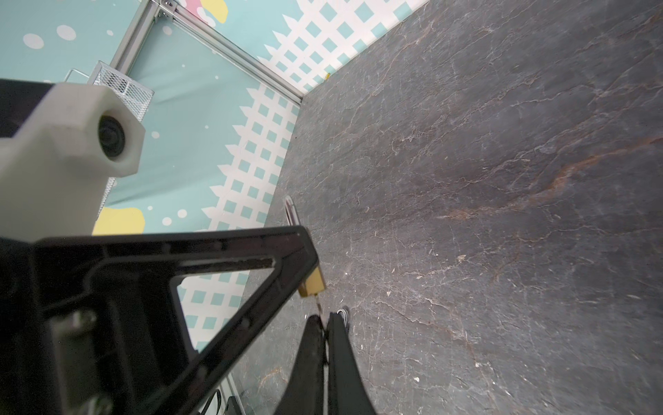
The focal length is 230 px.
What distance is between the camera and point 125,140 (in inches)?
4.82

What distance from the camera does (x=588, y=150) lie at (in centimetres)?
17.1

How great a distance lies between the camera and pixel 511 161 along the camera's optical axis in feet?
0.686

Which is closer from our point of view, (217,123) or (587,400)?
(587,400)

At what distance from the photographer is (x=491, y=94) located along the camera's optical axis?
0.797 feet

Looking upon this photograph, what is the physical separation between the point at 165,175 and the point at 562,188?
72.1cm

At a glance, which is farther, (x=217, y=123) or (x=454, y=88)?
(x=217, y=123)

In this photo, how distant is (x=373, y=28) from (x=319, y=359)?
0.587 metres

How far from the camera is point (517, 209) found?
195 mm

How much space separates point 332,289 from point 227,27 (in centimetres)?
67.3

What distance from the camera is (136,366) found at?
0.225 feet

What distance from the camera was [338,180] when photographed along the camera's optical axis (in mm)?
423

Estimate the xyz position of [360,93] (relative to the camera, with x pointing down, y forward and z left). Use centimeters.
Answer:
(-19.4, 45.7, -6.8)

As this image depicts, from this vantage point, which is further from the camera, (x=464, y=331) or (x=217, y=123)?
(x=217, y=123)

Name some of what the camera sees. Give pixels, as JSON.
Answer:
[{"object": "thin key", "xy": [319, 302]}]

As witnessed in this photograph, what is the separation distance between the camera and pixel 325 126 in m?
0.535

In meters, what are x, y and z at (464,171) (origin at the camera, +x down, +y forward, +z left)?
(-0.027, 0.241, -0.145)

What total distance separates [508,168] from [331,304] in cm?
26.2
